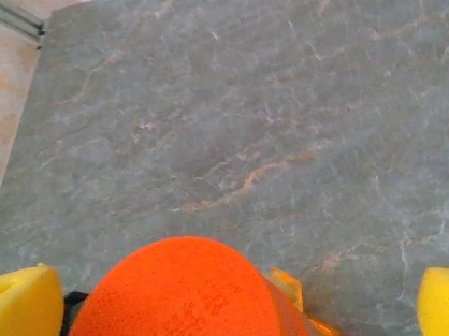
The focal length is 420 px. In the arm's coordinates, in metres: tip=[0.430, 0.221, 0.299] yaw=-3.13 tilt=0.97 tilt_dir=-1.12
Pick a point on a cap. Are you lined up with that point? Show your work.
Cap: at (176, 317)
Going straight down, the gripper lands at: (241, 288)
Gap right in the image ≈ -0.008 m
Gap up in the image ≈ -0.006 m
Image right, in the arm's axes = (cos(yaw), sin(yaw)) = (cos(-3.13), sin(-3.13)) = (-1.000, -0.012)
Image up, in the arm's axes = (-sin(yaw), cos(yaw)) = (0.012, -1.000)
Move = gap right * image right + gap up * image up = -0.008 * (-1.000, -0.012) + (-0.006) * (0.012, -1.000) = (0.008, 0.006) m
Target = tip + move = (0.430, 0.221) + (0.008, 0.006) = (0.438, 0.227) m
Length of the move = sqrt(0.008^2 + 0.006^2) = 0.010 m
Lined up (within 0.02 m)? 0.010 < 0.02, so yes
